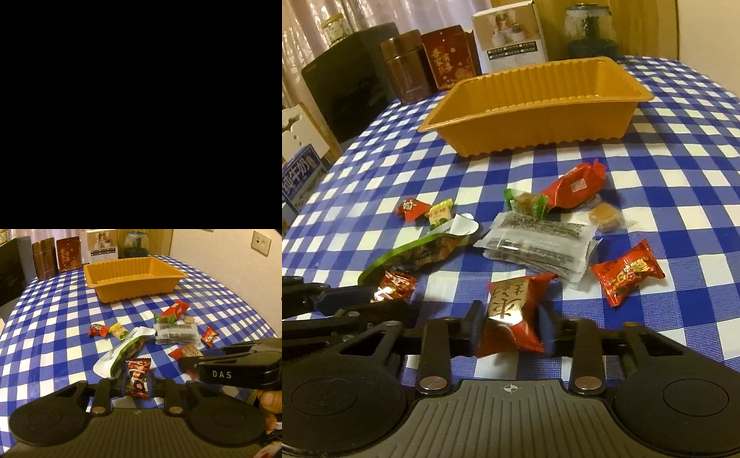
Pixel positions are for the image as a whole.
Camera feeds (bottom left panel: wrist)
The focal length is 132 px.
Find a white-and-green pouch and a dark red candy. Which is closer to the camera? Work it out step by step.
White-and-green pouch: at (123, 350), depth ≈ 18.5 cm
Dark red candy: at (138, 377), depth ≈ 15.1 cm
Comparison: 15.1 < 18.5
Answer: dark red candy
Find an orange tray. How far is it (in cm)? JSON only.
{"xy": [133, 280], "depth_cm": 27.8}
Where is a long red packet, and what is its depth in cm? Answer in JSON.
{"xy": [174, 309], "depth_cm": 26.6}
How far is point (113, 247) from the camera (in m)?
0.473
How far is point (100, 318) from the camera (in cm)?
28.1
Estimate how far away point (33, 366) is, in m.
0.180
